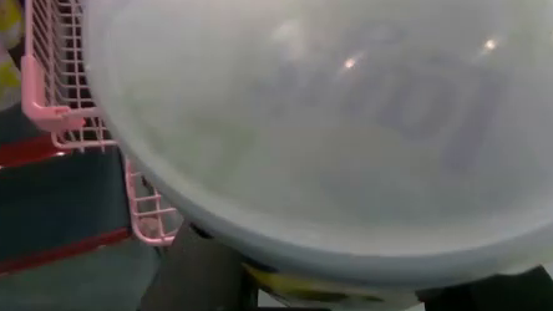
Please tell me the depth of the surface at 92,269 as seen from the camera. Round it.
1.03 m
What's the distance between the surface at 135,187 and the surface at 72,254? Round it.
0.21 m
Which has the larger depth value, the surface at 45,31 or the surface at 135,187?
The surface at 135,187
